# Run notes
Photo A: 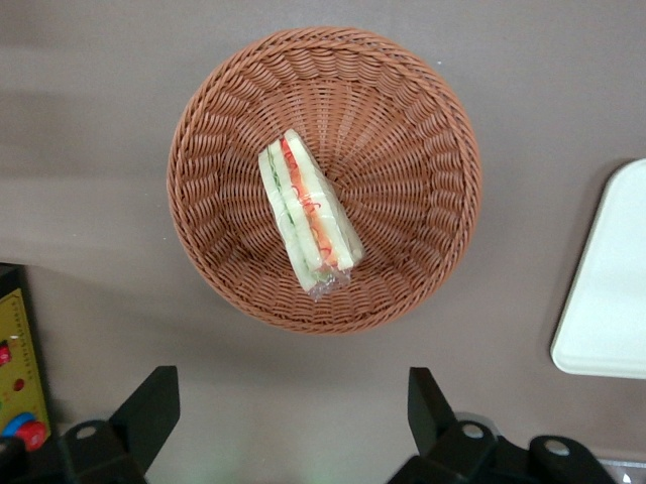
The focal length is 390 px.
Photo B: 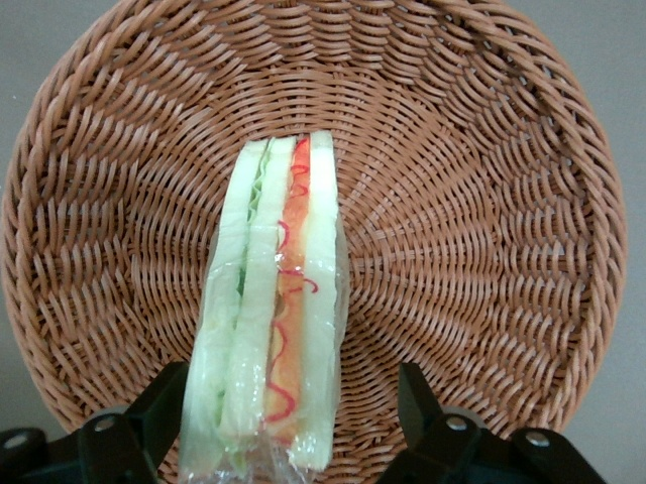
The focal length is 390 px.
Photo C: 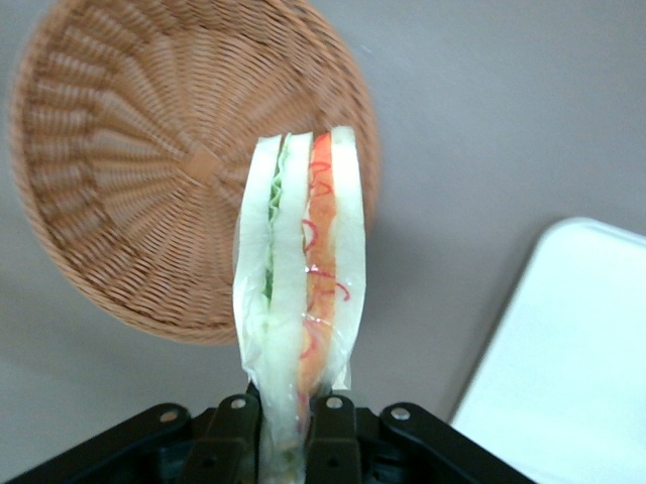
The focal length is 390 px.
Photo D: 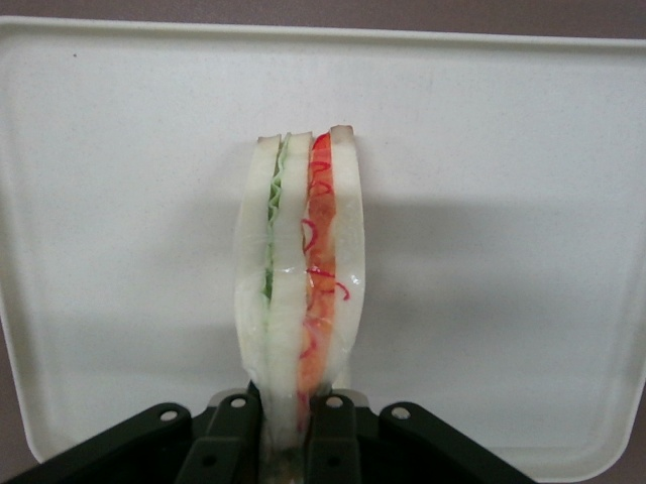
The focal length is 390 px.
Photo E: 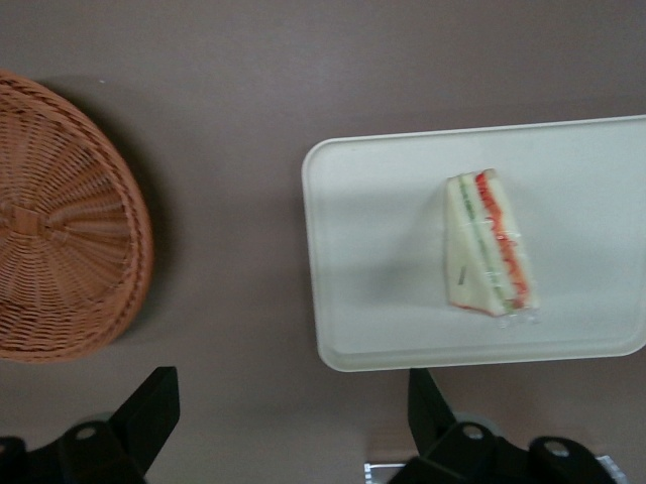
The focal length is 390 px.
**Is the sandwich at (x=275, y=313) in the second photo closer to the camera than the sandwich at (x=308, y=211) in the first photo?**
Yes

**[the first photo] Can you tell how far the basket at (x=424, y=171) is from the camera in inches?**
15.5 inches

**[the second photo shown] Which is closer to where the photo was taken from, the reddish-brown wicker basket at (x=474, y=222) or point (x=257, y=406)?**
Point (x=257, y=406)

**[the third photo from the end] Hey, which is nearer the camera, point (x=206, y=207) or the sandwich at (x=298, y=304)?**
The sandwich at (x=298, y=304)

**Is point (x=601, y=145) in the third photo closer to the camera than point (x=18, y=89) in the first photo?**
Yes

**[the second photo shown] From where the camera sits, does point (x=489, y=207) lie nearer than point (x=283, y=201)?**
No

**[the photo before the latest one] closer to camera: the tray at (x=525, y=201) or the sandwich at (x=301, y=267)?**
The sandwich

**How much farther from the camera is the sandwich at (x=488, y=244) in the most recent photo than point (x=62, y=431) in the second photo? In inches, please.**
3.8 inches

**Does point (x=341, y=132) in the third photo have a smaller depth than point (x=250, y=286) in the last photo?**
Yes

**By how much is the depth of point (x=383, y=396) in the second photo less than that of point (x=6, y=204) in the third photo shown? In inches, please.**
5.4 inches

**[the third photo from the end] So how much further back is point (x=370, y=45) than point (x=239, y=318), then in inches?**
6.9 inches

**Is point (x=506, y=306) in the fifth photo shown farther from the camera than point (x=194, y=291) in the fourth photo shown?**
Yes

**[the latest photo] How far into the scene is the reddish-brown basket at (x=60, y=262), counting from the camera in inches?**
16.7 inches

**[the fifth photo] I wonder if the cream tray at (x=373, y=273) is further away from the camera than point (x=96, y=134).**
Yes

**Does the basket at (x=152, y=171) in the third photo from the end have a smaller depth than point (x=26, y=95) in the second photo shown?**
No

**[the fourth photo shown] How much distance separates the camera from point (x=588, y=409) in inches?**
10.0 inches

